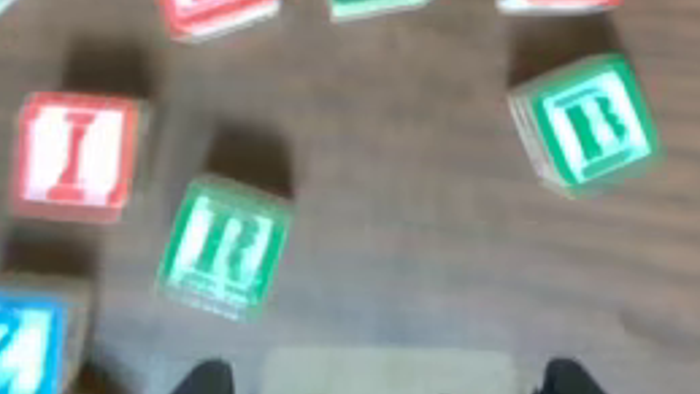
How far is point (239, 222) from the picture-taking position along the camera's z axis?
0.809ft

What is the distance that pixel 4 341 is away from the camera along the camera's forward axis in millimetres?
247

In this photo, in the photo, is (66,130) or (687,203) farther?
(687,203)

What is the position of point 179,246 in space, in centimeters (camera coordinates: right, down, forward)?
(-4.7, 1.3, 24.6)

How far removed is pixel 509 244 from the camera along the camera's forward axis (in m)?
0.279

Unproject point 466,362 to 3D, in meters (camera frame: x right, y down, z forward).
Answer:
(0.012, 0.017, 0.092)

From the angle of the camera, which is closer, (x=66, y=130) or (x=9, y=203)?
(x=66, y=130)

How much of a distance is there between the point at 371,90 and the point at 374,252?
0.166ft

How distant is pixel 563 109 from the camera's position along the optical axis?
245 millimetres

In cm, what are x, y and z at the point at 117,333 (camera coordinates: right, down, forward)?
(-7.1, 4.1, 27.9)

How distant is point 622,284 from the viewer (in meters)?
0.282

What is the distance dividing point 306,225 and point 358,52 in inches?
2.21

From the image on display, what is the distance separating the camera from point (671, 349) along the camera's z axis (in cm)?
28.5

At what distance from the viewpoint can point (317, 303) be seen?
279 mm

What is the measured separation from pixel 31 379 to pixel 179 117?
0.280 feet

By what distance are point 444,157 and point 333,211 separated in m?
0.038

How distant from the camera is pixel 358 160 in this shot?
0.901ft

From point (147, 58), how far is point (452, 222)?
0.353 feet

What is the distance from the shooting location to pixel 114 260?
27.6 cm

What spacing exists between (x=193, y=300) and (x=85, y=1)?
3.87 inches
